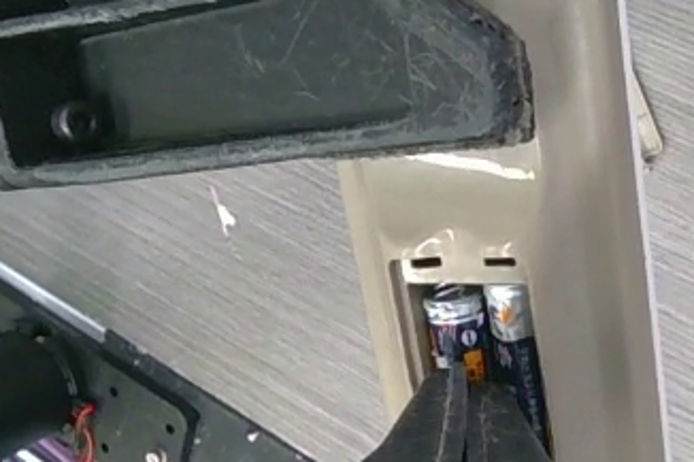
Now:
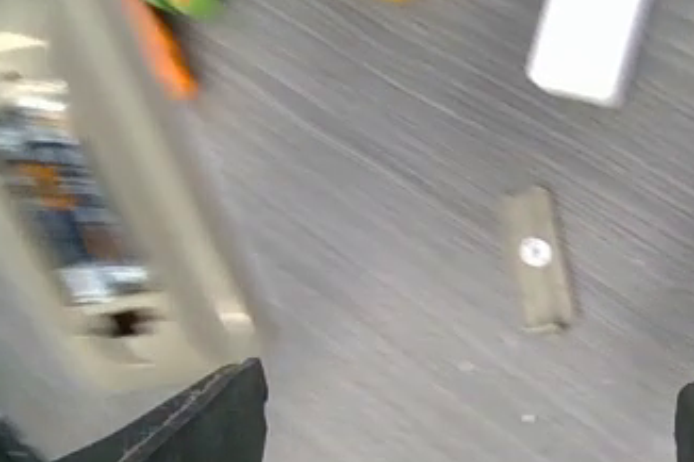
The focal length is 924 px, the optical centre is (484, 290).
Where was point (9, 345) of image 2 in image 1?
[98, 262]
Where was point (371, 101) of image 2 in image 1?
out of view
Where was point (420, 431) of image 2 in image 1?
hidden
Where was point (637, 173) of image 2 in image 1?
out of view
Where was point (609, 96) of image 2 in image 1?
out of view
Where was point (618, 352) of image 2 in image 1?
out of view
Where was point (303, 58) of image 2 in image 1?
out of view
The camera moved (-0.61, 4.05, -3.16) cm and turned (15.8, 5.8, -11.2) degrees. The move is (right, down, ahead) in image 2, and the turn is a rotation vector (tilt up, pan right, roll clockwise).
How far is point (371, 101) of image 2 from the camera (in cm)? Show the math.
In image 1: out of view, so can't triangulate
Depth by eye ≈ 40.9 cm
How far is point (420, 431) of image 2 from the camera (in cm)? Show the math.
In image 1: hidden, so can't triangulate
Depth by eye ≈ 39.8 cm
